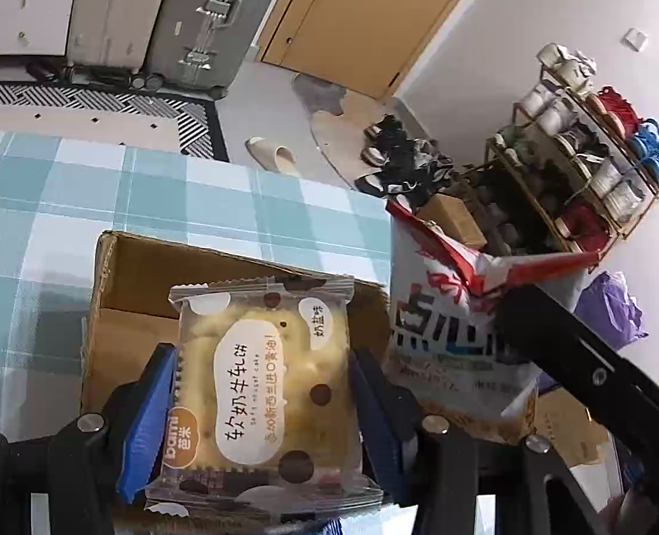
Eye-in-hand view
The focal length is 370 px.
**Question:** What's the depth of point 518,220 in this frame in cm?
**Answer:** 162.9

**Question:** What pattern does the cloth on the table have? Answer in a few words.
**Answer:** Blue and white checks

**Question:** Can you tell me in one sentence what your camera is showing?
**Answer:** My gripper is holding a wrapped snack above a cardboard box on a table, with a red and white bag beside it and shoes, suitcases and a door in the room behind.

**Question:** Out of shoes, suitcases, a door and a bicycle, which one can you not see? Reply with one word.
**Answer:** Bicycle

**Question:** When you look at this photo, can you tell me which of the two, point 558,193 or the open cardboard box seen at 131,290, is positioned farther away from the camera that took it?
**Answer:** point 558,193

